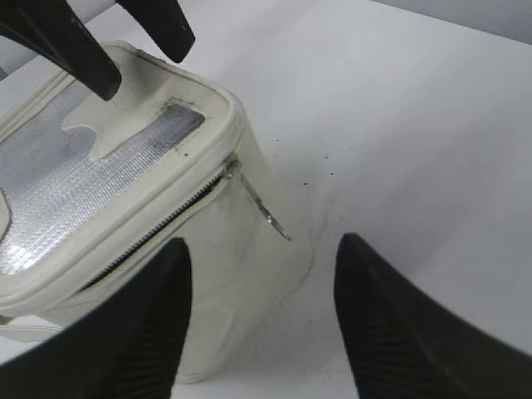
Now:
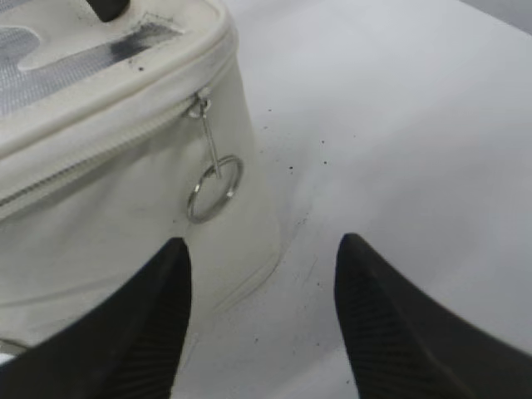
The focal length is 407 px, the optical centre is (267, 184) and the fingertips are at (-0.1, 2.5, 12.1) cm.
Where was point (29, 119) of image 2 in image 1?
[123, 204]
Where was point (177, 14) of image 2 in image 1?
[196, 100]
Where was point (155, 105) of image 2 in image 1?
[200, 174]
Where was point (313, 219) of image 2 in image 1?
[332, 220]
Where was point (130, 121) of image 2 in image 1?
[187, 190]
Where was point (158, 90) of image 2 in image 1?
[200, 164]
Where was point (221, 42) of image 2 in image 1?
[233, 122]
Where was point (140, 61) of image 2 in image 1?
[184, 148]
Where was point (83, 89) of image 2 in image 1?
[152, 176]
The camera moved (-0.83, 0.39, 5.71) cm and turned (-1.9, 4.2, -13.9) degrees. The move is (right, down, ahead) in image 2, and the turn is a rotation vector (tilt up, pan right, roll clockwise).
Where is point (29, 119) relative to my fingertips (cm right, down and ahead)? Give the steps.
In image 1: (123, 204)
Lens distortion: small
Without the rotation = (123, 204) rotated by (1.9, -4.2, 13.9) degrees = (90, 151)
Disparity in x = 90 - 29 = 61 px
Pixels from centre = 90 - 267 = -177 px
Depth = (focal length · move right - pixels from centre · move ahead) / disparity = (407 · (-0.83) - (-177) · 5.71) / 61 = (-337.81 - (-1010.67)) / 61 = 672.86 / 61 = 11.0 cm
Right of the camera = (x - centre x) · depth / focal length = (29 - 267) · 11.0 / 407 = -6.4 cm
Down from the camera = (y - centre y) · depth / focal length = (119 - 184) · 11.0 / 407 = -1.8 cm
From the fingertips = (right, down, depth) - fingertips = (-6.4, -1.8, 11.0) - (-0.1, 2.5, 12.1) = (-6.3, -4.3, -1.1) cm
Between the fingers? no
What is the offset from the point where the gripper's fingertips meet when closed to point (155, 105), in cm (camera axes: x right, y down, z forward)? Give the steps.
In image 1: (200, 174)
Lens distortion: small
Without the rotation = (200, 174) rotated by (1.9, -4.2, 13.9) degrees = (175, 141)
Disparity in y = 141 - 105 = 36 px
Pixels from centre = 141 - 184 = -43 px
Depth = (focal length · move down - pixels from centre · move ahead) / disparity = (407 · 0.39 - (-43) · 5.71) / 36 = (158.73 - (-245.53)) / 36 = 404.26 / 36 = 11.2 cm
Right of the camera = (x - centre x) · depth / focal length = (155 - 267) · 11.2 / 407 = -3.1 cm
Down from the camera = (y - centre y) · depth / focal length = (105 - 184) · 11.2 / 407 = -2.2 cm
From the fingertips = (right, down, depth) - fingertips = (-3.1, -2.2, 11.2) - (-0.1, 2.5, 12.1) = (-3.0, -4.7, -0.9) cm
Between the fingers? no
